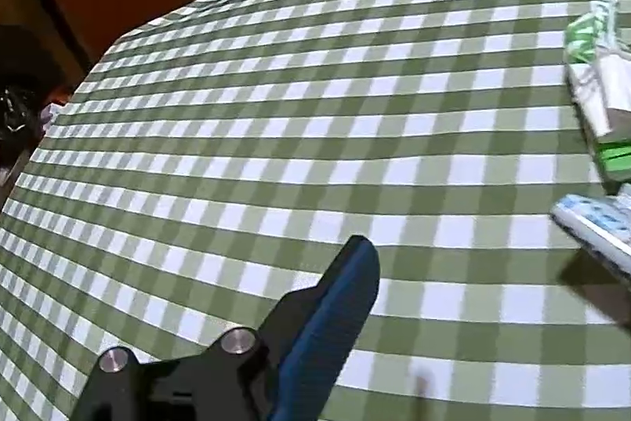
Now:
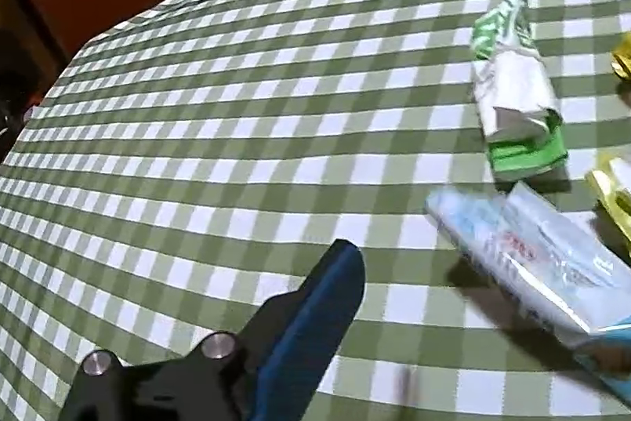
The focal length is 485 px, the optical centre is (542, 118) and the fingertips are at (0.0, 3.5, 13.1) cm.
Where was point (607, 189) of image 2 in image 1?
out of view
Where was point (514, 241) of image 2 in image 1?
out of view
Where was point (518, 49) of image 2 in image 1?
[620, 53]
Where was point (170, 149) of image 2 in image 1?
[230, 148]
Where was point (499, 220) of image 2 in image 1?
[621, 219]
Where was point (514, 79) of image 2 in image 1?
[622, 82]
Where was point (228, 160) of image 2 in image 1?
[302, 160]
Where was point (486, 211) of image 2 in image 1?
[606, 210]
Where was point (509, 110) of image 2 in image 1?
[622, 111]
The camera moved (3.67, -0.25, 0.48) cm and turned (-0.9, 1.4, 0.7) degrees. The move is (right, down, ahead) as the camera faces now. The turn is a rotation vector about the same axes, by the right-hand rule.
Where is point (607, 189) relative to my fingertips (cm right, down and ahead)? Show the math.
Same point in image 1: out of view, so can't triangulate
Depth: about 15.1 cm
Right of the camera = (x - centre x) * depth / focal length = (607 - 542) * 15.1 / 485 = 2.0 cm
Down from the camera = (y - centre y) * depth / focal length = (189 - 118) * 15.1 / 485 = 2.2 cm
Offset = (right, down, depth) - fingertips = (2.0, 2.2, 15.1) - (0.0, 3.5, 13.1) = (2.0, -1.3, 2.0) cm
Between the fingers? no
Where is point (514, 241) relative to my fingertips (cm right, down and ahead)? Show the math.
Same point in image 1: out of view, so can't triangulate
Depth: about 13.7 cm
Right of the camera = (x - centre x) * depth / focal length = (514 - 542) * 13.7 / 485 = -0.8 cm
Down from the camera = (y - centre y) * depth / focal length = (241 - 118) * 13.7 / 485 = 3.5 cm
Offset = (right, down, depth) - fingertips = (-0.8, 3.5, 13.7) - (0.0, 3.5, 13.1) = (-0.8, 0.0, 0.6) cm
Between the fingers? maybe
